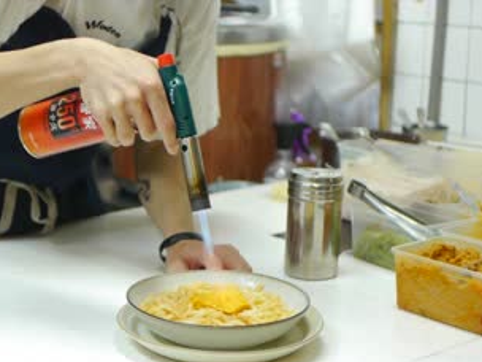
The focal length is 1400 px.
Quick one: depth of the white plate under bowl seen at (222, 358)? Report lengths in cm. 151.9 cm
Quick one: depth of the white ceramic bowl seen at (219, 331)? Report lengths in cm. 151.5 cm
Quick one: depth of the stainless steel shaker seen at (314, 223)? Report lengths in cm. 180.6 cm
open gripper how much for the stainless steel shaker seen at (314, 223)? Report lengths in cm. 7.0 cm
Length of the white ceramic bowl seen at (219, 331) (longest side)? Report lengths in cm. 19.3 cm
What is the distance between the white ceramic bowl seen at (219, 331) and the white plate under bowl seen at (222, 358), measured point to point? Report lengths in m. 0.030 m
